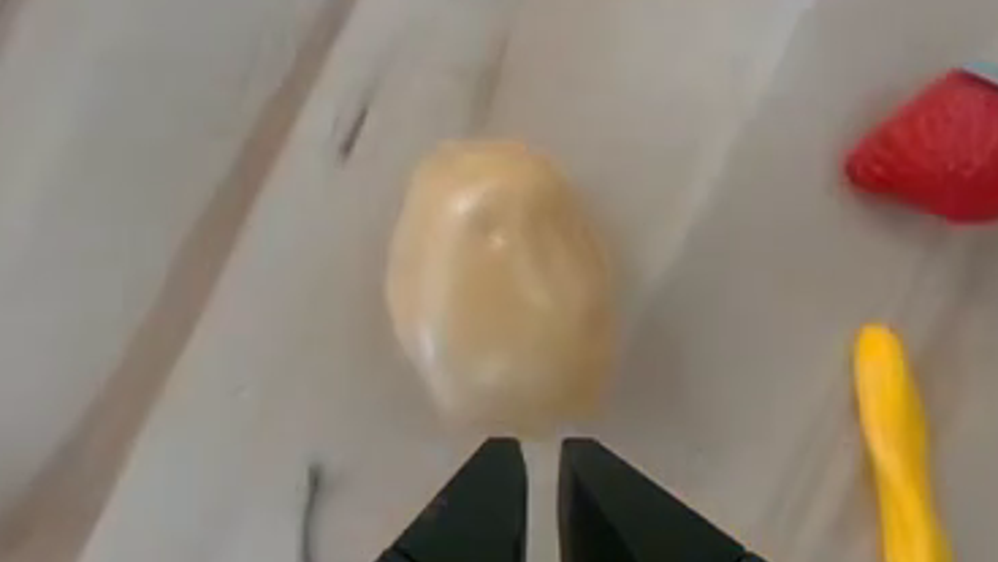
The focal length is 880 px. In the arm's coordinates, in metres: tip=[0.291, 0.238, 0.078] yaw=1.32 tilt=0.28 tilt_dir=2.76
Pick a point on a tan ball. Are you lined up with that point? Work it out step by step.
Tan ball: at (503, 321)
Where the gripper would land: (508, 388)
Offset right in the picture ≈ -0.002 m
Offset up in the picture ≈ 0.014 m
Picture right, in the arm's axes = (cos(yaw), sin(yaw)) = (cos(1.32), sin(1.32)) = (0.248, 0.969)
Picture up, in the arm's axes = (-sin(yaw), cos(yaw)) = (-0.969, 0.248)
Move = offset right · picture right + offset up · picture up = -0.002 · (0.248, 0.969) + 0.014 · (-0.969, 0.248) = (-0.014, 0.002) m
New position = tip + move = (0.291, 0.238) + (-0.014, 0.002) = (0.277, 0.240) m
Distance to move = √((-0.014)² + 0.002²) = 0.014 m
Lined up (within 0.02 m)? 0.014 < 0.02, so yes
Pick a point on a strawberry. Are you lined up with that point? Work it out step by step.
Strawberry: at (947, 142)
Where the gripper would land: (508, 388)
Offset right in the picture ≈ 0.088 m
Offset up in the picture ≈ 0.051 m
Picture right, in the arm's axes = (cos(yaw), sin(yaw)) = (cos(1.32), sin(1.32)) = (0.248, 0.969)
Picture up, in the arm's axes = (-sin(yaw), cos(yaw)) = (-0.969, 0.248)
Move = offset right · picture right + offset up · picture up = 0.088 · (0.248, 0.969) + 0.051 · (-0.969, 0.248) = (-0.028, 0.098) m
New position = tip + move = (0.291, 0.238) + (-0.028, 0.098) = (0.263, 0.336) m
Distance to move = √((-0.028)² + 0.098²) = 0.102 m
Lined up (within 0.02 m)? 0.102 ≥ 0.02, so no
